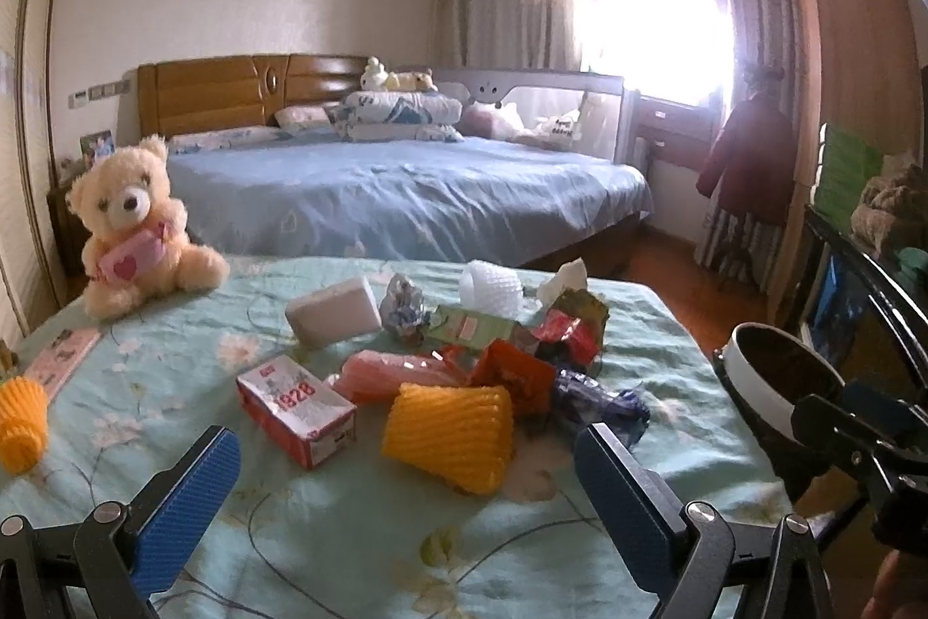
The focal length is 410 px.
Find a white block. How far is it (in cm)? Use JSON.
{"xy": [331, 311], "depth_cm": 35.6}
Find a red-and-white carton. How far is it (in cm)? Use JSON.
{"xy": [296, 408], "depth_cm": 27.0}
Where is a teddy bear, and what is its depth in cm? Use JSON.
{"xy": [129, 231], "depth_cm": 39.1}
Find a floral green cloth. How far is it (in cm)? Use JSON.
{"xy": [319, 549], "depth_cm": 20.1}
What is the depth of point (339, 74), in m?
2.584
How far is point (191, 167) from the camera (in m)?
1.187
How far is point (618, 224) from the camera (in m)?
1.494
